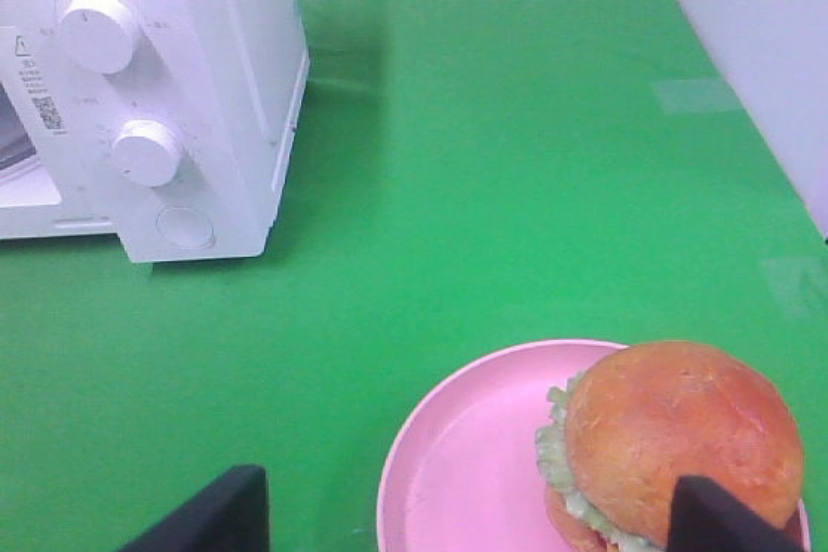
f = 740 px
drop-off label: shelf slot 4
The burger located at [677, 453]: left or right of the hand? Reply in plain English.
Compared with the jaws, the burger located at [677, 453] is off to the right.
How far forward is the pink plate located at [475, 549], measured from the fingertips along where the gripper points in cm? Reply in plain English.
Along where the gripper points, the separation between its tips and the pink plate located at [475, 549] is 21.3 centimeters.
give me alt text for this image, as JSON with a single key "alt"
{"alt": "A burger on a pink plate on a green surface, with a white appliance with knobs at the upper left"}
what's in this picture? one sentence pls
A wrist camera view of a green surface with a burger on a pink plate at the lower right, a white appliance with knobs at the upper left, and dark gripper fingers at the bottom edge.
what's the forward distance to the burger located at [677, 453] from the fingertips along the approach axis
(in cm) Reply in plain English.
The forward distance from the fingertips along the approach axis to the burger located at [677, 453] is 16.7 centimeters.
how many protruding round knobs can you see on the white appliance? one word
Two
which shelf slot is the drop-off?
Shelf slot 4
